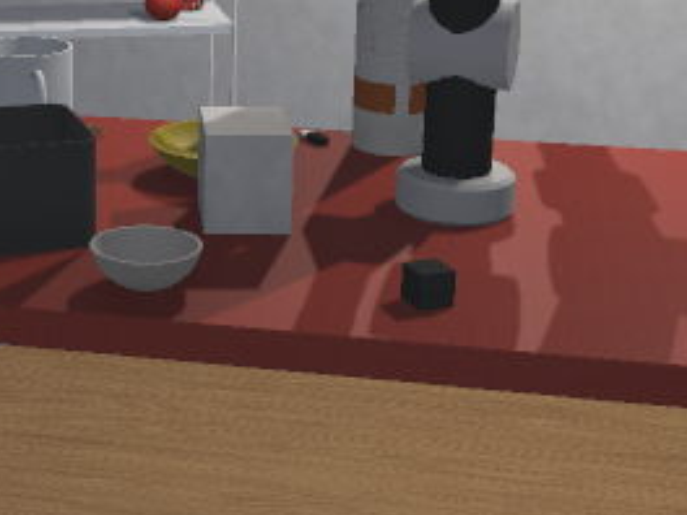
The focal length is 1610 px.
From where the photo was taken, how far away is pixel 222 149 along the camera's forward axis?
127.3 cm

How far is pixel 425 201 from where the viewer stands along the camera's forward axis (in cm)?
134.2

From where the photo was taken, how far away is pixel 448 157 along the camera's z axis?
1.344m

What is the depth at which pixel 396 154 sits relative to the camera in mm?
1524

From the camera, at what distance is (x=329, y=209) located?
4.496 feet

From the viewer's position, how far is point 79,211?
48.85 inches

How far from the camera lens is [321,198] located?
1396 mm

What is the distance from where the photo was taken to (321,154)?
59.79 inches

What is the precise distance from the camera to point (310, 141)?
1552mm
